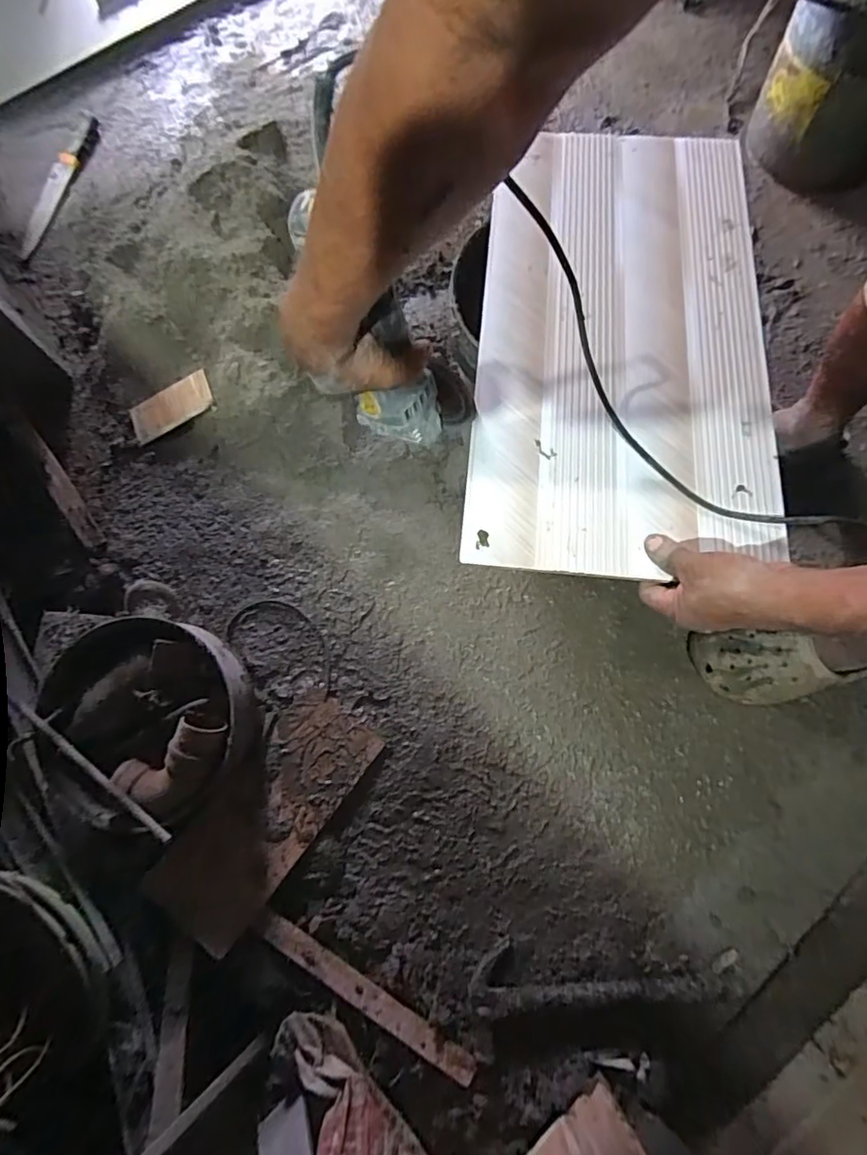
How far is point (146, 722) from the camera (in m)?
0.712
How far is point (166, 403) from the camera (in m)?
0.977
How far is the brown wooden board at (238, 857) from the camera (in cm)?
79.0
